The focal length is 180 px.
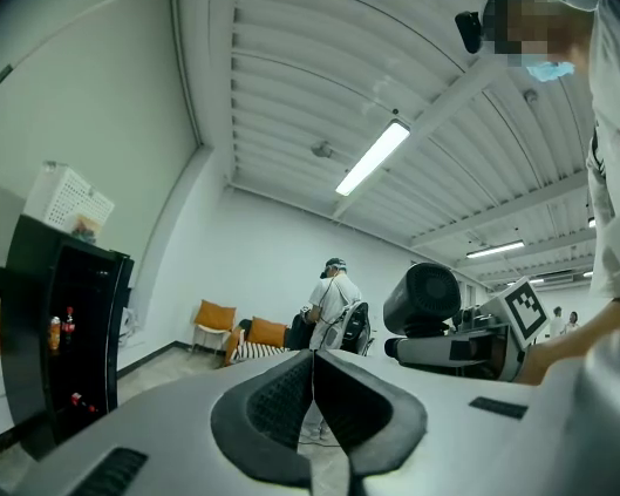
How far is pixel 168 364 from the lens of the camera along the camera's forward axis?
57.63 inches

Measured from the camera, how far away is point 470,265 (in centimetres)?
362.1

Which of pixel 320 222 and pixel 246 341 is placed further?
pixel 320 222

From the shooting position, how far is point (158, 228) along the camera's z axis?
5.074ft

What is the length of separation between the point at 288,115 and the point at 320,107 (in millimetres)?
387

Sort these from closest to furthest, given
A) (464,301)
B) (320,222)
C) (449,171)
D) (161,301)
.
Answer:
(161,301)
(449,171)
(320,222)
(464,301)

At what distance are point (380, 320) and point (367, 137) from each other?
2969mm

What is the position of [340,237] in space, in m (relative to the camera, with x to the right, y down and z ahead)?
(0.589, -0.208, 3.399)

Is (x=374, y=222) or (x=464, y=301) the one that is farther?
(x=464, y=301)

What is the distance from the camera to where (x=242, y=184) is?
9.710 feet

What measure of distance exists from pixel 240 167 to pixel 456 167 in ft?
10.437

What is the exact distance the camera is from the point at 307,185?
296.7 centimetres

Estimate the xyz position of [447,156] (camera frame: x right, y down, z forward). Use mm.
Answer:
(1613, -1116, 1682)

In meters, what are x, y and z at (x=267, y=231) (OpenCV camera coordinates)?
(-0.722, -0.286, 2.997)

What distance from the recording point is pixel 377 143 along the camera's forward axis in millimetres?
1482

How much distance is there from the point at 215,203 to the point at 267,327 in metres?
2.120

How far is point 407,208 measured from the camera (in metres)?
2.834

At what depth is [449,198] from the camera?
7.506 feet

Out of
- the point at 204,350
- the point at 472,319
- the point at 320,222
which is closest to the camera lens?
the point at 472,319

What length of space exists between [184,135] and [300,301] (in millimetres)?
2777

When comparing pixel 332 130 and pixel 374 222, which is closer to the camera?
pixel 332 130

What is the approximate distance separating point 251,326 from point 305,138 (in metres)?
2.673

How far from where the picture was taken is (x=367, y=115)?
62.31 inches
